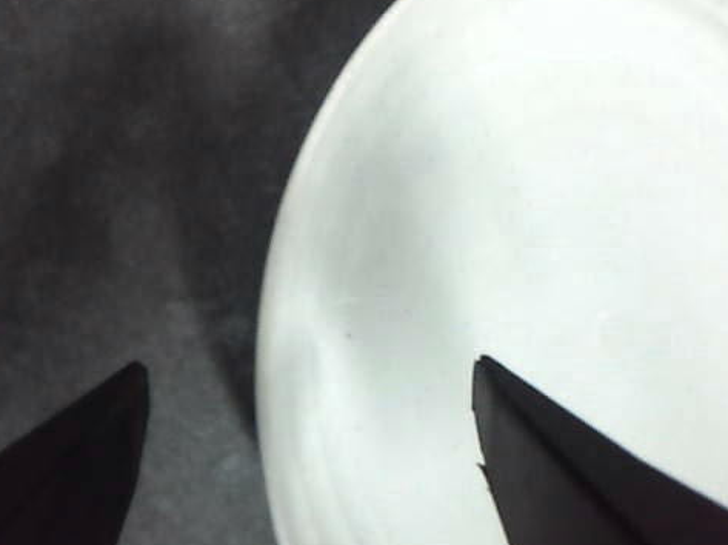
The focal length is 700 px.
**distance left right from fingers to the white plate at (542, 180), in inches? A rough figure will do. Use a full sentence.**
The lateral offset of the white plate at (542, 180) from the gripper fingertips is 2 in right.

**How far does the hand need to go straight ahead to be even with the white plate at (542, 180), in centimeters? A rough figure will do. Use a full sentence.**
The white plate at (542, 180) lies ahead of the gripper tips, along the gripper axis, by 7 cm.

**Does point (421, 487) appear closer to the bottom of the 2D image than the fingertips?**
Yes.

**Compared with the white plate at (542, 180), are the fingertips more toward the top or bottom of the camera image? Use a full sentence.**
The fingertips are nearer the bottom of the camera image than the white plate at (542, 180).

